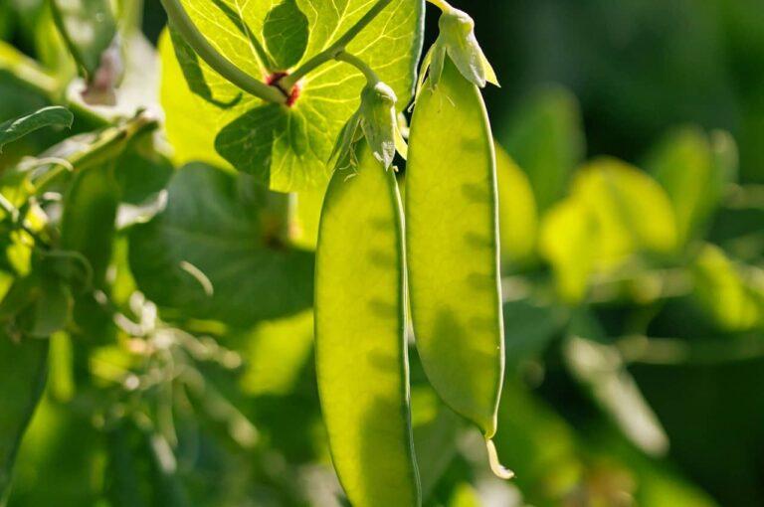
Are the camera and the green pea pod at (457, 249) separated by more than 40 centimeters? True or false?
False
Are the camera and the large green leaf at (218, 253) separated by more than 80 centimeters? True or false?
False
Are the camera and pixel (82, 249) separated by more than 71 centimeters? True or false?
False
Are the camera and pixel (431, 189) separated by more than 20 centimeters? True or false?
True
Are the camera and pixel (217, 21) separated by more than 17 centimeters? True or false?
True
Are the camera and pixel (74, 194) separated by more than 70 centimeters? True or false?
False
